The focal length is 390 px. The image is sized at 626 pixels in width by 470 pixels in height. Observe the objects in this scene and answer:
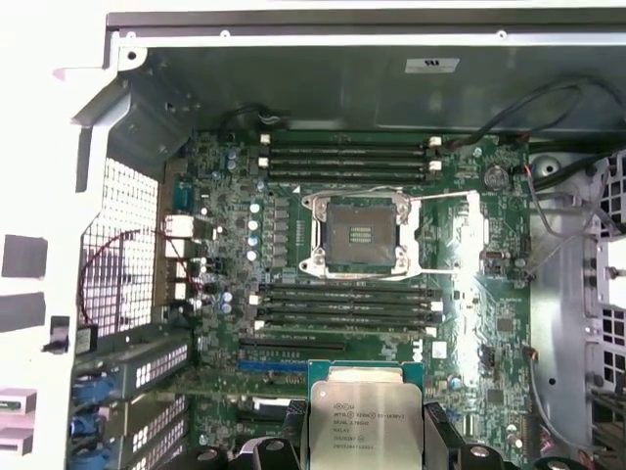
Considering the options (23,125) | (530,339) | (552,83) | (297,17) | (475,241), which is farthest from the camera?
(23,125)

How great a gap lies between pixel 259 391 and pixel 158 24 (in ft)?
0.74

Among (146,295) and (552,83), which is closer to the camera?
(552,83)

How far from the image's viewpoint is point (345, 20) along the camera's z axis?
0.626ft

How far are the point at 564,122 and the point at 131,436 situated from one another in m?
0.38

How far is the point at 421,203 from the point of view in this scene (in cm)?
32.4

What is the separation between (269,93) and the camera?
0.892ft

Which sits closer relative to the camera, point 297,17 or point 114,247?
point 297,17

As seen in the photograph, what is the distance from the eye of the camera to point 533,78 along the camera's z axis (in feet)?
0.77

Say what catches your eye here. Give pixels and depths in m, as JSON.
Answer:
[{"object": "green board", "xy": [489, 344], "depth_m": 0.316}, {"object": "cpu", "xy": [366, 418], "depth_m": 0.136}]

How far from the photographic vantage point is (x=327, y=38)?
19.2cm

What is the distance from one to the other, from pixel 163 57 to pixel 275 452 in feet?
0.69

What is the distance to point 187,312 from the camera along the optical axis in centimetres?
33.0

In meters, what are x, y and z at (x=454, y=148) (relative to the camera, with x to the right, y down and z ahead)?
(0.113, -0.073, 0.309)

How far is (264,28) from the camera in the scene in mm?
194

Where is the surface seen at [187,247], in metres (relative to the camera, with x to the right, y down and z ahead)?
(-0.103, 0.006, 0.315)

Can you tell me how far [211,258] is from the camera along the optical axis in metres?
0.33

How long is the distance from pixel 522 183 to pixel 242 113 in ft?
0.79
